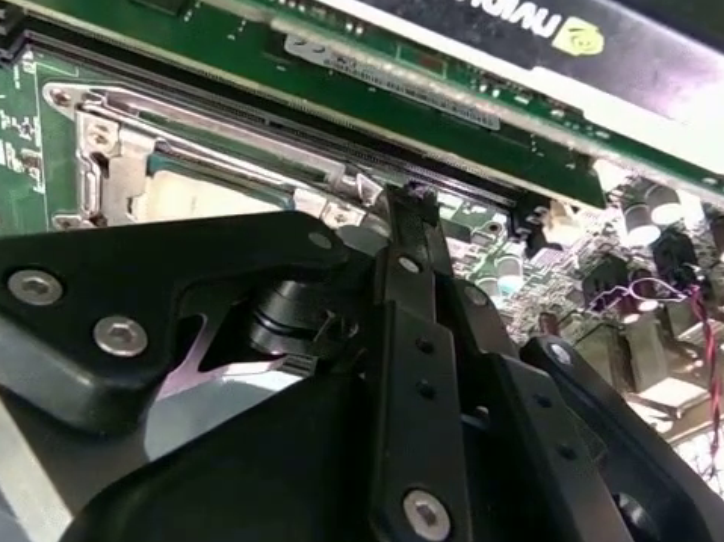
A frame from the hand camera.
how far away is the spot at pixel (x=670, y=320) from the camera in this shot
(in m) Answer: 0.195 m
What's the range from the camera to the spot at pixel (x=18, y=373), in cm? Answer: 6.9 cm
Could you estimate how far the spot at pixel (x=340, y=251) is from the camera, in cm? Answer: 11.8 cm
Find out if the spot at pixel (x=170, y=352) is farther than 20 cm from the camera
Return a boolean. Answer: false
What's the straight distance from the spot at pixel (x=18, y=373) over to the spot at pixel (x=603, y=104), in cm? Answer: 7.2 cm
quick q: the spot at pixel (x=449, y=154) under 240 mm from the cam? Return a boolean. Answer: true
